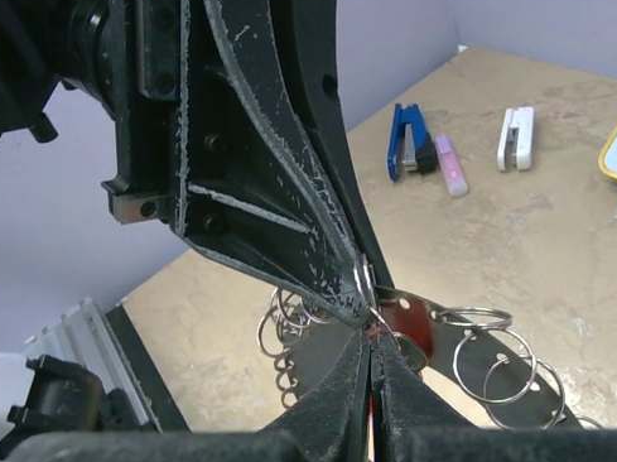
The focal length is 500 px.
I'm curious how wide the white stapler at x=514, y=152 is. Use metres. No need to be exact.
0.04 metres

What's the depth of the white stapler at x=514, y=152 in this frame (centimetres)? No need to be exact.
61 centimetres

